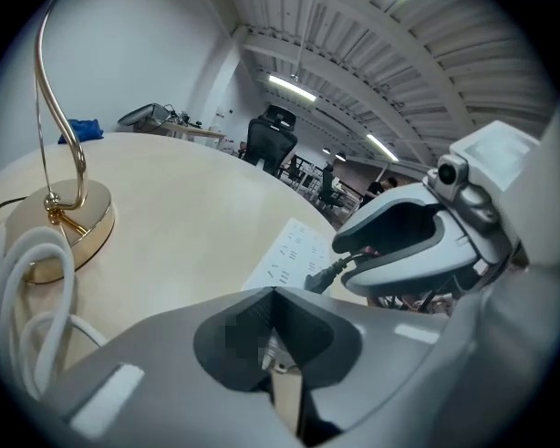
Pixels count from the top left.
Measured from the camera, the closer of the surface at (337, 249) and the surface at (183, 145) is the surface at (337, 249).
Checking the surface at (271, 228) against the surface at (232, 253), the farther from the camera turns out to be the surface at (271, 228).
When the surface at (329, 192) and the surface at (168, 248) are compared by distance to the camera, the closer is the surface at (168, 248).
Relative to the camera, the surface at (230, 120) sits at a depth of 3184 mm.
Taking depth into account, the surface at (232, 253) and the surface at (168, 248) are 76 mm apart.
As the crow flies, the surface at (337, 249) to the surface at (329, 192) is 2852 mm.
